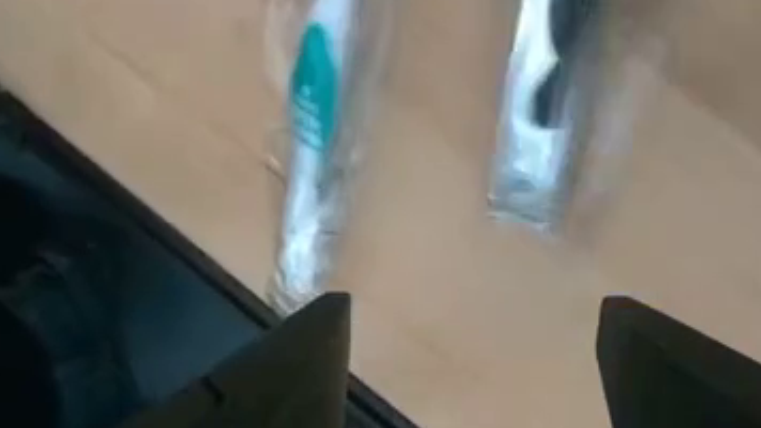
Up-down offset from the TCP line to the teal toothbrush seen at 313,112, per the wrist camera? -> Nudge it 0.017 meters up.
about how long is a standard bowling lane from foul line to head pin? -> 60 feet, about 18 metres
How far do the fingertips need to slide left or right to match up with the teal toothbrush seen at 313,112? -> 0.036 meters left, approximately.
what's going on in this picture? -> two slim items in clear plastic wrappers, one with a teal patch and one with black on it, lie on a light tan surface between dark gripper fingers, with a dark, shiny black-edged object at the lower left.
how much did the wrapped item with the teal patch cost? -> i can't tell its price from the photo.
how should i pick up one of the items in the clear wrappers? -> grip it gently around the middle
